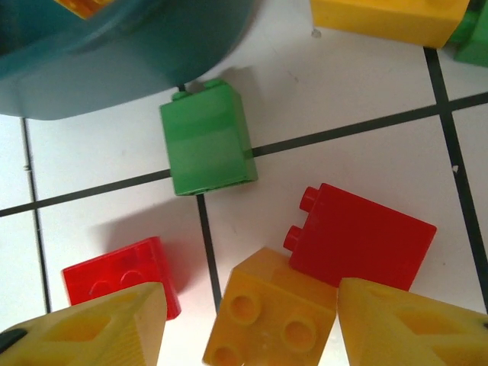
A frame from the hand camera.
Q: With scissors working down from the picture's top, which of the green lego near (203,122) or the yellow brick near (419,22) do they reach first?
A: the yellow brick
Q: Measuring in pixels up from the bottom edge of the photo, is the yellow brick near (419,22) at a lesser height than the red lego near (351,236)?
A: no
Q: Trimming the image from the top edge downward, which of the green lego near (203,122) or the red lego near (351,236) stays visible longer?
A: the red lego
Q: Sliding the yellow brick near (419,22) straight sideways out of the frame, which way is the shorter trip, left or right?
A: right
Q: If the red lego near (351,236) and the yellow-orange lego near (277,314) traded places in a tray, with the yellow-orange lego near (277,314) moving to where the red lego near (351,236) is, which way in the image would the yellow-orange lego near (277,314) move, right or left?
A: right
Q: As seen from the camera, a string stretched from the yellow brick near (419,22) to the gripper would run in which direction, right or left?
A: left
